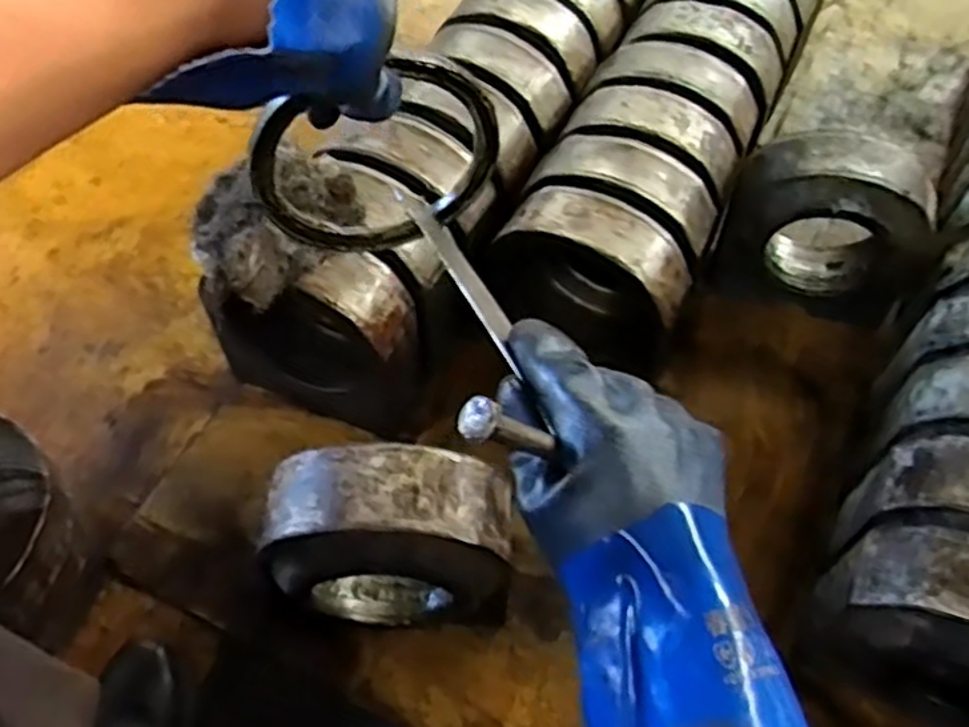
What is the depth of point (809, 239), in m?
0.960
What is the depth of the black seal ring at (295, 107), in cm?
51.8
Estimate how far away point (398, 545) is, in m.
0.688
